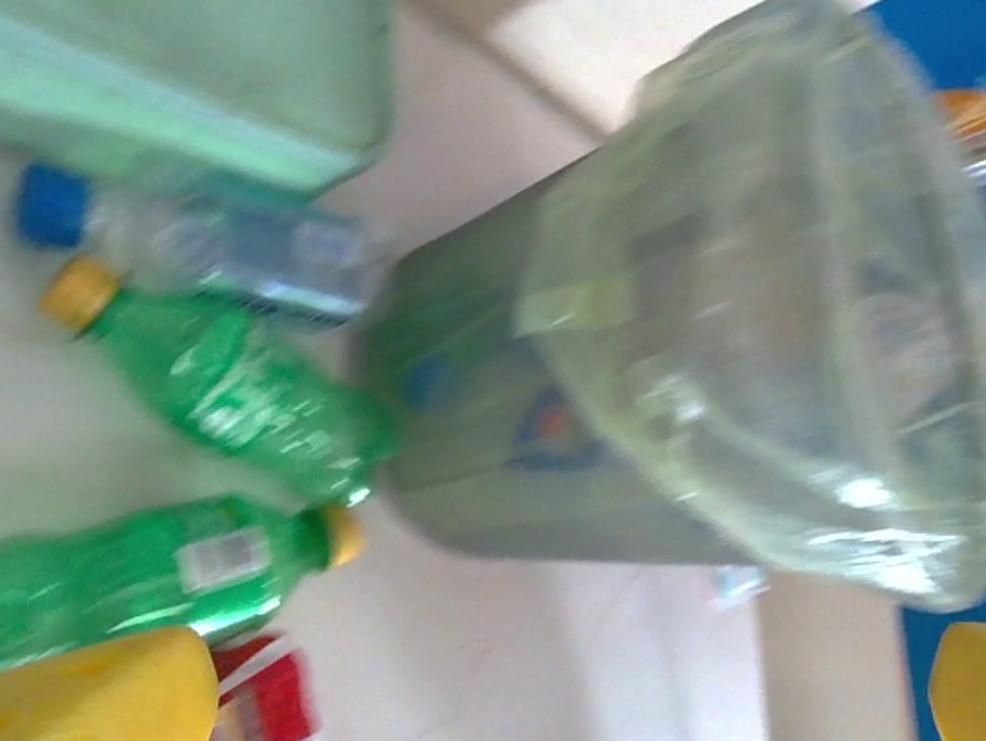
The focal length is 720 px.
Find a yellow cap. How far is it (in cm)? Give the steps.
Position in the image: (83, 294)
Edge pixels: (57, 320), (104, 264)
Span in pixels = sqrt((104 - 57)^2 + (320 - 264)^2) = 73 px
Actual span ≈ 2.8 cm
Depth = focal length * actual span / span in pixels = 720 * 2.8 / 73 = 27.6 cm
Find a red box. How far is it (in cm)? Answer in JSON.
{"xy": [257, 718], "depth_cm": 28.1}
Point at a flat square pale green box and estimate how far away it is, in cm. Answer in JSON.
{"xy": [175, 48], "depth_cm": 27.2}
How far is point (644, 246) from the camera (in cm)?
26.8
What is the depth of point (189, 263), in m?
0.31
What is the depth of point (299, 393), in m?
0.32
